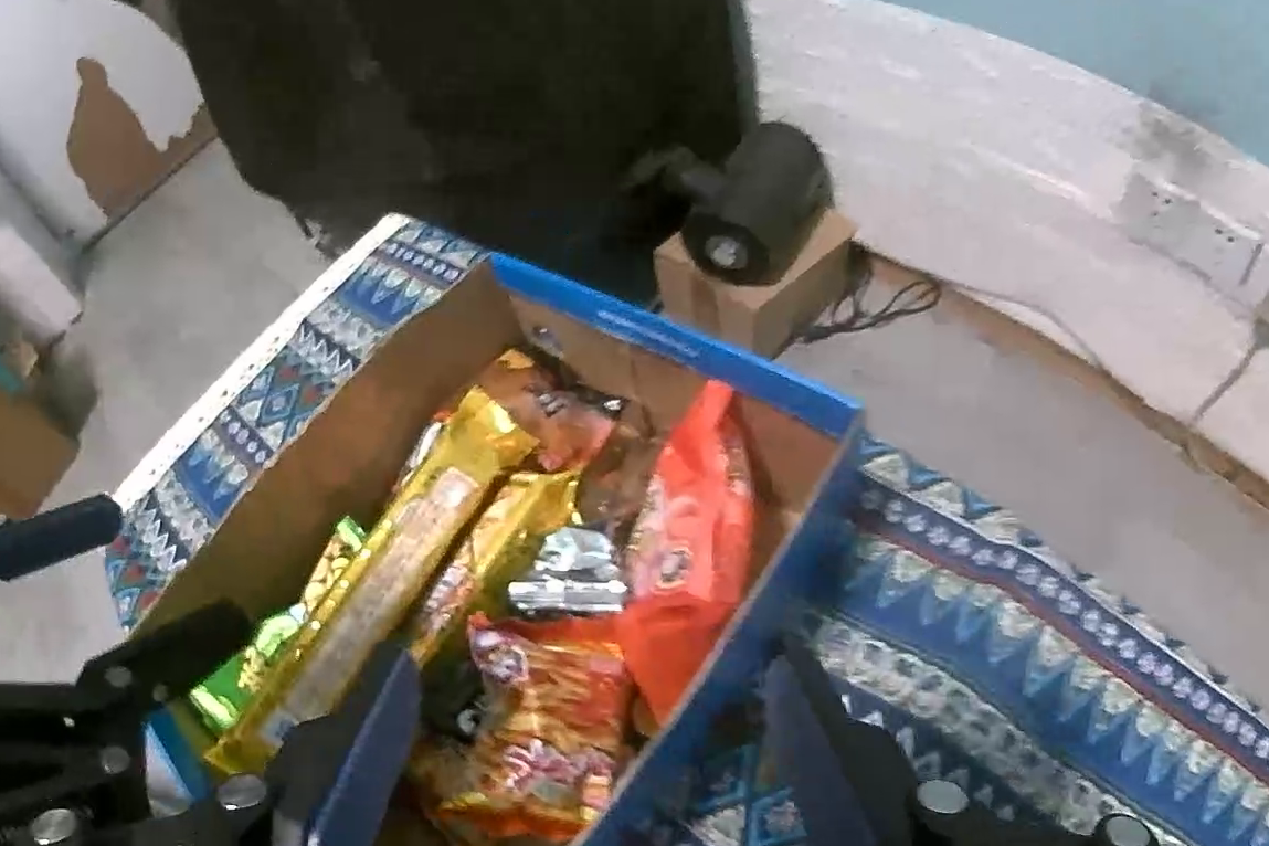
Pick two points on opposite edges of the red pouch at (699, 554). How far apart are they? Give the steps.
Real span ~ 5.0 cm
Edges: (629, 543), (749, 563)
Apparent span = sqrt((749 - 629)**2 + (563 - 543)**2) = 122 px
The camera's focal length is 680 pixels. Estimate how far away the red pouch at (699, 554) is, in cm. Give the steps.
Depth = focal length * real span / apparent span = 680 * 5.0 / 122 = 27.9 cm
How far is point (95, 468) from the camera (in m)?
1.115
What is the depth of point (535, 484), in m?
0.307
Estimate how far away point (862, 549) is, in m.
0.330
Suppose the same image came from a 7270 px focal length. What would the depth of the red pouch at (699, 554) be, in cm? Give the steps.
Depth = focal length * real span / apparent span = 7270 * 5.0 / 122 = 298.0 cm
